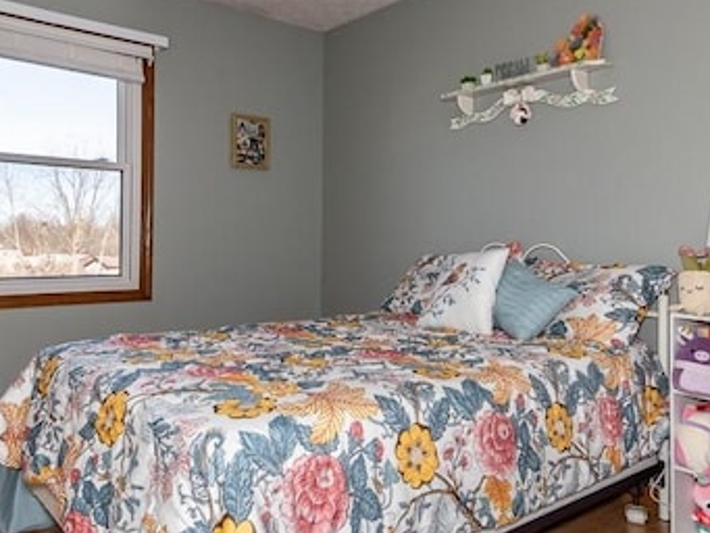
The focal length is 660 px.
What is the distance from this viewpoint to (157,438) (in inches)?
62.4

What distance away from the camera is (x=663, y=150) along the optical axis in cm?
271

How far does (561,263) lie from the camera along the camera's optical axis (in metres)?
3.06

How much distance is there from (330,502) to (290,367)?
545 millimetres

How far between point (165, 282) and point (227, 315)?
0.49 meters

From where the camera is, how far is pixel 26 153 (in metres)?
3.46

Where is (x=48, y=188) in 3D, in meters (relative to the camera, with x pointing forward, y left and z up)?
(3.57, 1.66, 0.43)

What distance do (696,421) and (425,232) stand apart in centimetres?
185

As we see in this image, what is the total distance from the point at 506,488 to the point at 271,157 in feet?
9.60

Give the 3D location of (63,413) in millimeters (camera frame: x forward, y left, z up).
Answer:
(2110, 901, -445)

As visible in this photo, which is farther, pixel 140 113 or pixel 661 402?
pixel 140 113

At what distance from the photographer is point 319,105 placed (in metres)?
4.62

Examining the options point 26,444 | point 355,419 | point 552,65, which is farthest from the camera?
point 552,65

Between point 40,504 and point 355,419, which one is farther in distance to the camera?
point 40,504

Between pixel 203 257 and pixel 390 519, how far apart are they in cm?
270

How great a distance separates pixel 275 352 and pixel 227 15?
2.67 metres

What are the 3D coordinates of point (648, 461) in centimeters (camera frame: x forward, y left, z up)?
(257, -111, -73)

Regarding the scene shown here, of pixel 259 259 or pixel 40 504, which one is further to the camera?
pixel 259 259

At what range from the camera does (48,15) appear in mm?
3324

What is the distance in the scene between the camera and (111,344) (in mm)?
2416

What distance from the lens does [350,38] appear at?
4.37 meters

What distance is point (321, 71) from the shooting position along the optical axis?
462 cm

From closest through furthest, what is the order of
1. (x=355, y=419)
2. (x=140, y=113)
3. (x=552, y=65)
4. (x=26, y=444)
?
(x=355, y=419)
(x=26, y=444)
(x=552, y=65)
(x=140, y=113)
